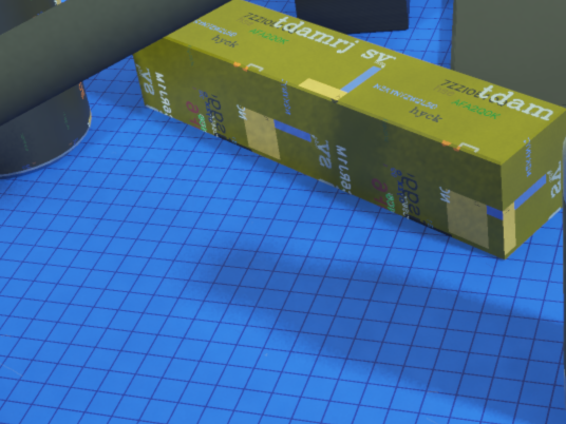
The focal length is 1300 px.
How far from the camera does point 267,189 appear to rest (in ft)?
1.661

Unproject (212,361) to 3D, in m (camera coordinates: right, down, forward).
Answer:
(-0.023, 0.050, 0.433)

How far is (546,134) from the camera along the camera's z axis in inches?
17.46

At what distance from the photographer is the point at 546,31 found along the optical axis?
0.557m

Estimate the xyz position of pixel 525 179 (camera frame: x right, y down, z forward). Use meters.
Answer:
(0.083, -0.011, 0.443)

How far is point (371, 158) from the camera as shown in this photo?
47.4 centimetres

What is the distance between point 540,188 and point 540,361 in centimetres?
7.0

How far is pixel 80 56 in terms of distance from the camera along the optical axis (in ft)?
1.164

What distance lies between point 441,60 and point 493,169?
0.144 meters

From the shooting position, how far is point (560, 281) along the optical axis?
44.1 cm

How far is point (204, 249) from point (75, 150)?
96 mm

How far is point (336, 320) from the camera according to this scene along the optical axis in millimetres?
441

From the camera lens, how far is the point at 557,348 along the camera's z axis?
41.5cm

